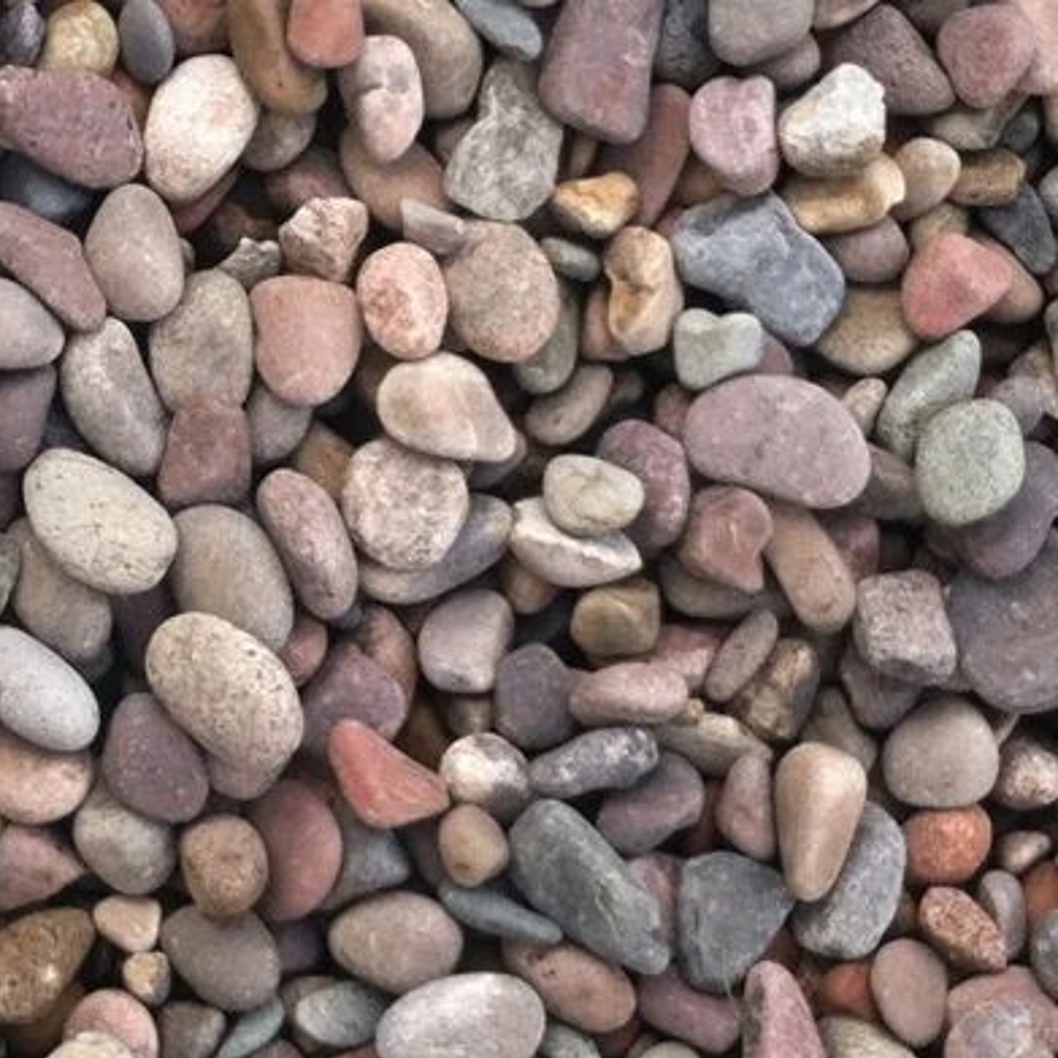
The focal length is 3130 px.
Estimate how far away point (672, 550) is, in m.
0.599
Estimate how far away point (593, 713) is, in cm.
58.3
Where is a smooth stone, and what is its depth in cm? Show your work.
Position in the image: (777, 439)
Edge pixels: (688, 412), (869, 469)
Apparent span = sqrt((869 - 688)^2 + (469 - 412)^2) = 190 px
Physical span: about 3.6 cm
Distance from the camera = focal length * physical span / apparent span = 3130 * 3.6 / 190 = 59.3 cm
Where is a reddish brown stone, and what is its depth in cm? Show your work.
Position in the image: (296, 848)
Edge pixels: (293, 780), (299, 918)
Apparent span = sqrt((299 - 293)^2 + (918 - 780)^2) = 138 px
Physical span: about 2.6 cm
Distance from the camera = focal length * physical span / apparent span = 3130 * 2.6 / 138 = 59.0 cm
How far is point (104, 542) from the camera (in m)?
0.573
